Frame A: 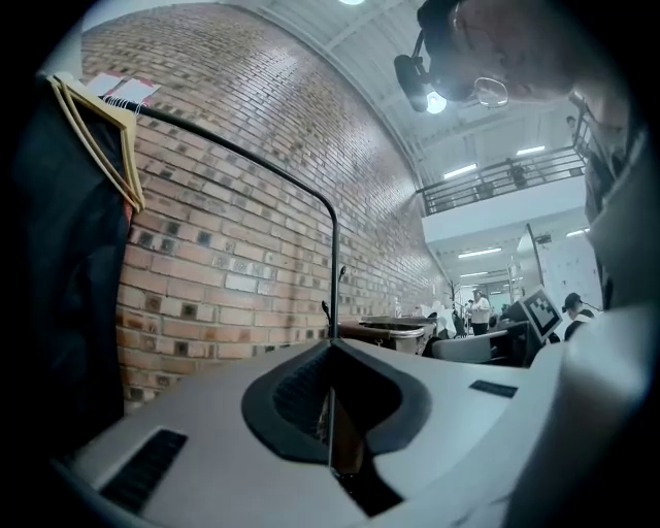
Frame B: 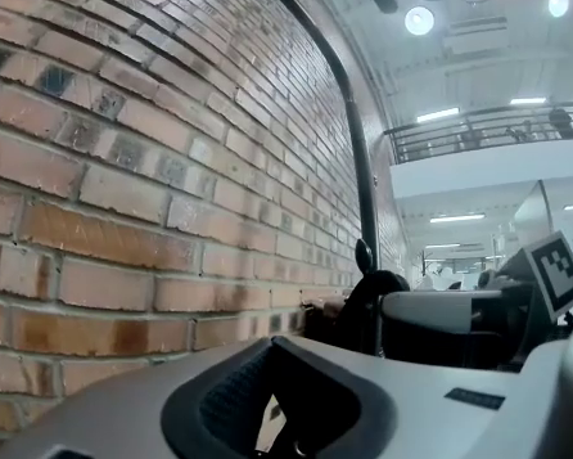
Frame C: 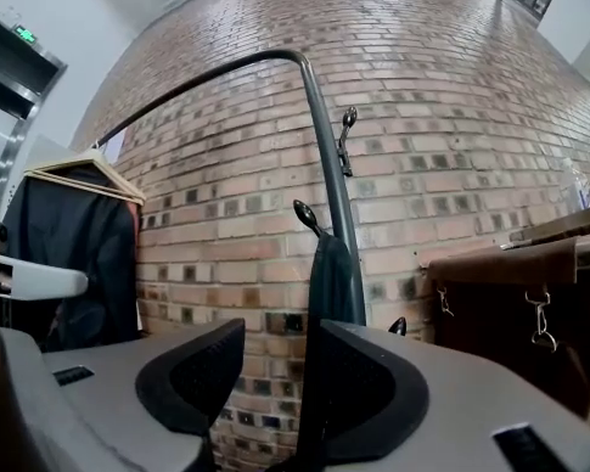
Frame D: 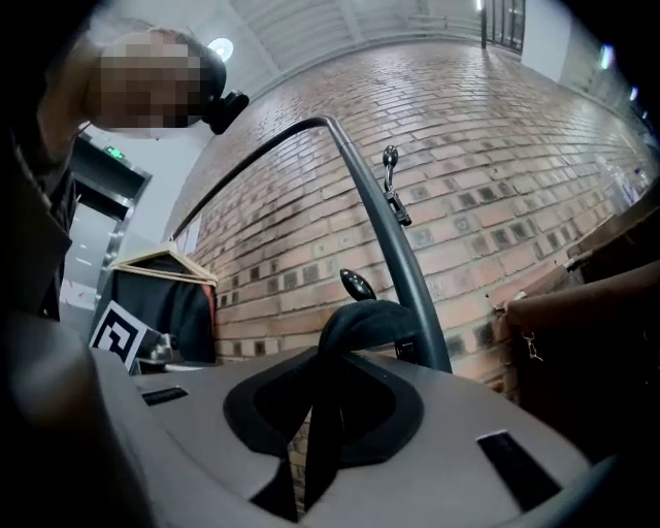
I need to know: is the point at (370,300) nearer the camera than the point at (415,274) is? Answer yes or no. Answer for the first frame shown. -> Yes.
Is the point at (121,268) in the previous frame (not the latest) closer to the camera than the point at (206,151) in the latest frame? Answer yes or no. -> Yes.
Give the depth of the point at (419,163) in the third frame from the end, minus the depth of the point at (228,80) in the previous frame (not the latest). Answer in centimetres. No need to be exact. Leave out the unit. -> 275
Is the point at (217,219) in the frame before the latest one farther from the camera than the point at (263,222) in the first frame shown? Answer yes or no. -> No.
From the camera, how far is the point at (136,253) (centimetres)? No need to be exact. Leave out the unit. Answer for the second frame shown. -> 21
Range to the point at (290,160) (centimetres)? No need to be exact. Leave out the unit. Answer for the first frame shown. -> 76
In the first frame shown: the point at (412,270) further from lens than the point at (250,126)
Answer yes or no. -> Yes.
